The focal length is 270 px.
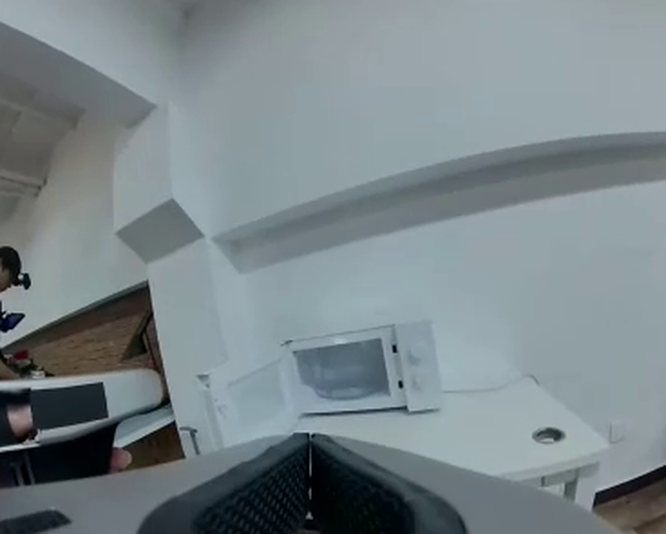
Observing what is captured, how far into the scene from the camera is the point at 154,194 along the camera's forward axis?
0.956 metres

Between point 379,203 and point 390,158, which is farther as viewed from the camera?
point 379,203

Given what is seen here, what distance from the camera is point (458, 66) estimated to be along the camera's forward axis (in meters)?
0.862

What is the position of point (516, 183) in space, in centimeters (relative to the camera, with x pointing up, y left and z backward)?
(32.6, -69.2, -92.7)

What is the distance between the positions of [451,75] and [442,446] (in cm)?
115.0

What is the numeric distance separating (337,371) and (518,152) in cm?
98.2

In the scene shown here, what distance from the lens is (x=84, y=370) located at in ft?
5.164

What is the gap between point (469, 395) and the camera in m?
0.716

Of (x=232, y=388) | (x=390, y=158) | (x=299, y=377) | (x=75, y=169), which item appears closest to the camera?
(x=232, y=388)

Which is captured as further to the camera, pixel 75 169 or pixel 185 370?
pixel 75 169

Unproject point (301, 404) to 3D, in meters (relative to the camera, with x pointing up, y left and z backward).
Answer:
(-0.424, 0.096, -0.775)

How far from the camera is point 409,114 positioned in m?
0.893

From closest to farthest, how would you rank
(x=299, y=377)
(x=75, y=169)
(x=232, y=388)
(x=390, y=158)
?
(x=232, y=388), (x=299, y=377), (x=390, y=158), (x=75, y=169)

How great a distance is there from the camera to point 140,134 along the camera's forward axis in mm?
1034

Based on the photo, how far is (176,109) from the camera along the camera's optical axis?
1.051 m

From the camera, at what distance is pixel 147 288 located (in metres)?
1.387

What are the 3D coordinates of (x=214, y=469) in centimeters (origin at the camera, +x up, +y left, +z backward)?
(-6.1, 3.6, -6.5)

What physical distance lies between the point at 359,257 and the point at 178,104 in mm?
1084

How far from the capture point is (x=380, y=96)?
0.929m

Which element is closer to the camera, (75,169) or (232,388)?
(232,388)

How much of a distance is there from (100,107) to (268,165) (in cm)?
83.0

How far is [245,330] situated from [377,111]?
100.4cm

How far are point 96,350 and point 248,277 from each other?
1463 millimetres
